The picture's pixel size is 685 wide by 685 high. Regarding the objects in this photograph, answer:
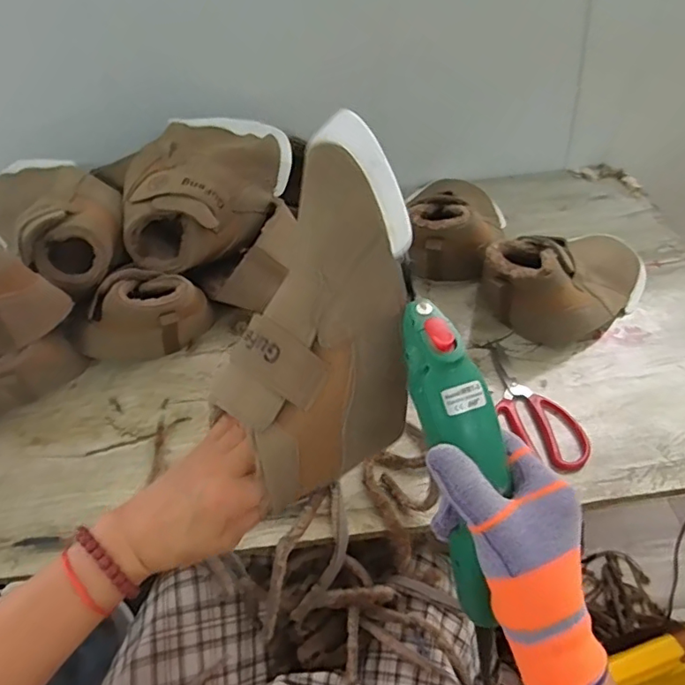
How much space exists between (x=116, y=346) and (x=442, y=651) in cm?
50.4

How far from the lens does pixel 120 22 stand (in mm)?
951

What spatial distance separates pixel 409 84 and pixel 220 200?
15.03 inches

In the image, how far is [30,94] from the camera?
0.96m

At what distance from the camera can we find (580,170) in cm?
97.8

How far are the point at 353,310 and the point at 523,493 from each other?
15.3cm

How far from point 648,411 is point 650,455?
60mm

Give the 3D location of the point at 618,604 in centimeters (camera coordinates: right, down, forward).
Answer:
(50.5, 47.9, 97.4)

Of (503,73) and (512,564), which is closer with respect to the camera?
(512,564)

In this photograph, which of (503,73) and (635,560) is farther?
(635,560)

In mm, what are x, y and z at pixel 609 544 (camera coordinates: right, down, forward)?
(539, 407, 1075)

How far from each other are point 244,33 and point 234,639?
1052mm

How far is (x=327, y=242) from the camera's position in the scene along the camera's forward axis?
0.37m

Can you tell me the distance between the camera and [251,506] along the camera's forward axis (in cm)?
36.6

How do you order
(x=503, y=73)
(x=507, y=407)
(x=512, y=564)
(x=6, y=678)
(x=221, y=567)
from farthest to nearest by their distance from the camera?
(x=503, y=73) → (x=507, y=407) → (x=221, y=567) → (x=6, y=678) → (x=512, y=564)

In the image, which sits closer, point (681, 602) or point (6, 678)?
point (6, 678)

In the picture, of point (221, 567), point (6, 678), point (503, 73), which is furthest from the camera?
point (503, 73)

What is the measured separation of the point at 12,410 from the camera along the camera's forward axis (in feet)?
2.12

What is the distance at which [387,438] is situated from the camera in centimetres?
37.8

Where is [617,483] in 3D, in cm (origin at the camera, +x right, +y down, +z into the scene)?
(29.3, 15.0, 56.7)

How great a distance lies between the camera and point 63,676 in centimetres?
55.8

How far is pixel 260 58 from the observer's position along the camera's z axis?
1.11 m

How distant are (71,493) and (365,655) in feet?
1.16
